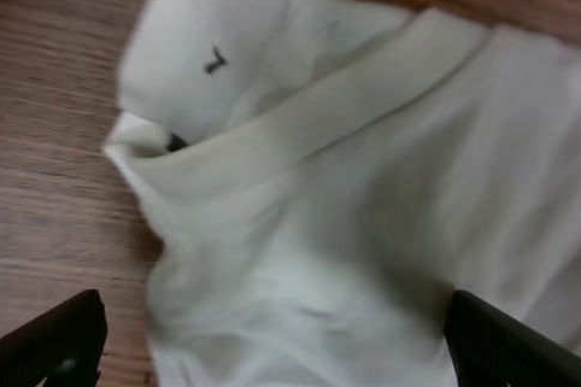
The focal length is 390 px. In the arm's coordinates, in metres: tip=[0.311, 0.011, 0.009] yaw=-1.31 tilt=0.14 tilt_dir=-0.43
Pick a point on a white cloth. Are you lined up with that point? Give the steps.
White cloth: at (421, 157)
Where the gripper would land: (274, 296)
Offset right in the picture ≈ 0.036 m
Offset up in the picture ≈ 0.036 m
Picture right, in the arm's axes = (cos(yaw), sin(yaw)) = (cos(-1.31), sin(-1.31)) = (0.258, -0.966)
Picture up, in the arm's axes = (-sin(yaw), cos(yaw)) = (0.966, 0.258)
Move = offset right × picture right + offset up × picture up = 0.036 × (0.258, -0.966) + 0.036 × (0.966, 0.258) = (0.044, -0.025) m
Goal = tip + move = (0.311, 0.011) + (0.044, -0.025) = (0.355, -0.014) m
Length of the move = √(0.044² + (-0.025)²) = 0.051 m
Lined up (within 0.02 m)? 0.051 ≥ 0.02, so no
